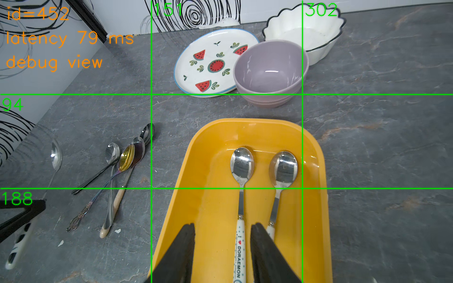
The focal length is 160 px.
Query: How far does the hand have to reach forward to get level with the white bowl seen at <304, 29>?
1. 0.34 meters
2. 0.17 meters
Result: 1. 0.34 meters
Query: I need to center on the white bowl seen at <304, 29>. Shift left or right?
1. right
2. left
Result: 1. right
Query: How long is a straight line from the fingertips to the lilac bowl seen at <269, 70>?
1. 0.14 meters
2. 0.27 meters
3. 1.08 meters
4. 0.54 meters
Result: 2. 0.27 meters
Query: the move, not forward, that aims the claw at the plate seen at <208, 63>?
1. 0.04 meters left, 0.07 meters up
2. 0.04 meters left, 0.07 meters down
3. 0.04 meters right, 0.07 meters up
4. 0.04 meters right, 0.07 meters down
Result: 1. 0.04 meters left, 0.07 meters up
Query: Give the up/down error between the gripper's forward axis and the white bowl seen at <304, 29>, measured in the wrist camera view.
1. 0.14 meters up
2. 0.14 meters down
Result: 1. 0.14 meters up
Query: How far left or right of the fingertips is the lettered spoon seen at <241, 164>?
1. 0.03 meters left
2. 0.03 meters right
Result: 2. 0.03 meters right
